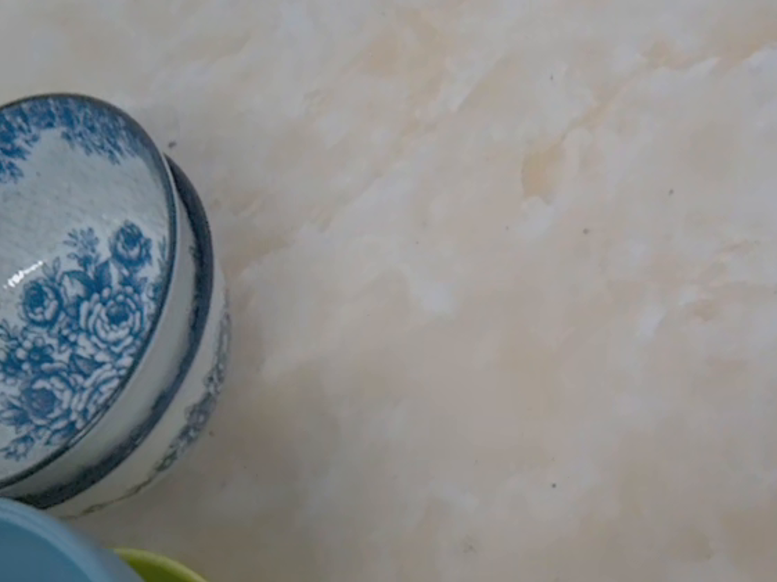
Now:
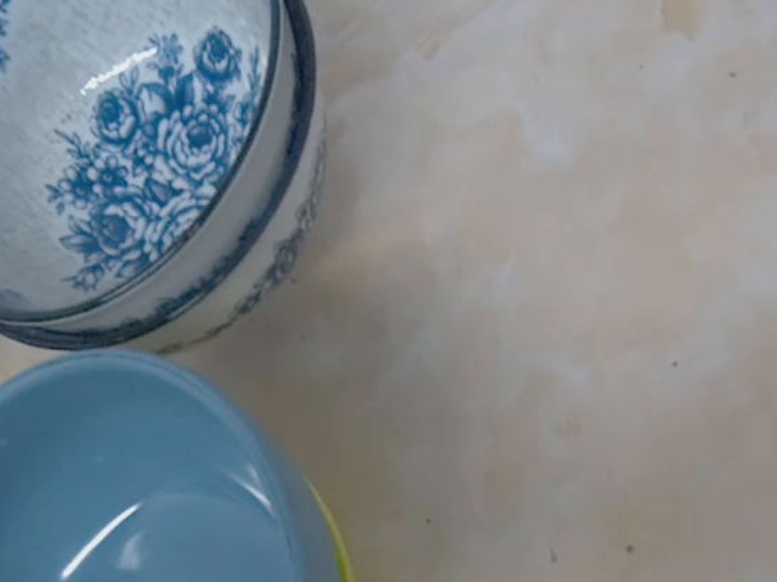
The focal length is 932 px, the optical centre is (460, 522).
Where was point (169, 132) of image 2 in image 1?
[90, 312]
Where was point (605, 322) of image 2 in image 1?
[492, 452]
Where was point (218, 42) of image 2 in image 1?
[129, 232]
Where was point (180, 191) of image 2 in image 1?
[102, 364]
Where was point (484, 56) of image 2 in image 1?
[372, 224]
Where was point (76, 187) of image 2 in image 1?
[7, 367]
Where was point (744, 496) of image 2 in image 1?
out of view
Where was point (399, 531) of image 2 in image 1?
out of view
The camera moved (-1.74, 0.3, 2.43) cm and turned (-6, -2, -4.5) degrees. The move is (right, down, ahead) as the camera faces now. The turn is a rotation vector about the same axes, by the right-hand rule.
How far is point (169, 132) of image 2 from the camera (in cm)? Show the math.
Same point in image 1: (90, 312)
Lens distortion: small, but non-square pixels can throw off triangulation
Depth by eye ≈ 28.2 cm
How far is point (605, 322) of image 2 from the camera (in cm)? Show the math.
Same point in image 1: (492, 452)
Lens distortion: small, but non-square pixels can throw off triangulation
Depth by eye ≈ 25.3 cm
